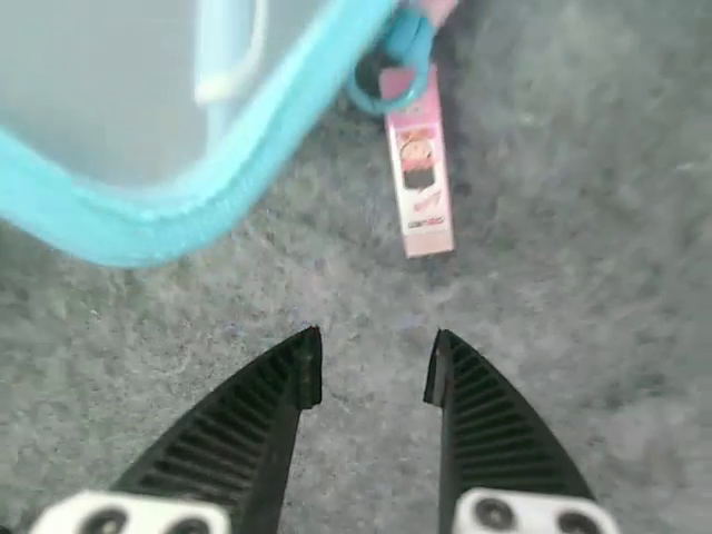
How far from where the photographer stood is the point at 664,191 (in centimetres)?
18.1

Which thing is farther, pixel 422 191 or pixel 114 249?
pixel 422 191

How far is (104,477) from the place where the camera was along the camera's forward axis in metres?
0.213

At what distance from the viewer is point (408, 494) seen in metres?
0.218

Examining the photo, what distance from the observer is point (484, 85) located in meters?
0.169

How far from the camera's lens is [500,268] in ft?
0.615

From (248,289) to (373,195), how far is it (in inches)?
2.31

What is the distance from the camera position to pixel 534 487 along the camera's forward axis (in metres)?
0.081

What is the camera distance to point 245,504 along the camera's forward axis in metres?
0.081

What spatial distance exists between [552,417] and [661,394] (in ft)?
0.146

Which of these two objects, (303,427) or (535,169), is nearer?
(535,169)

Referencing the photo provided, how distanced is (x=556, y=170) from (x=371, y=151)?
6.6cm

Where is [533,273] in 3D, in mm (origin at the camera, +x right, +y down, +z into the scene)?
(63, 2, 188)

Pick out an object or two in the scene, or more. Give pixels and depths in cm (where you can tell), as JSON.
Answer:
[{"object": "pink tag", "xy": [419, 179], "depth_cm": 16.1}, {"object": "pouch", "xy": [135, 100]}]

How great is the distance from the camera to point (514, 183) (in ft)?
0.585

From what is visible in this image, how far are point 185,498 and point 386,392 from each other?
12.8cm

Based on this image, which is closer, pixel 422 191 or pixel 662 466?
pixel 422 191

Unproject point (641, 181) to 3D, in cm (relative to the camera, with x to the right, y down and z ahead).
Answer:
(9.8, -3.0, 18.0)
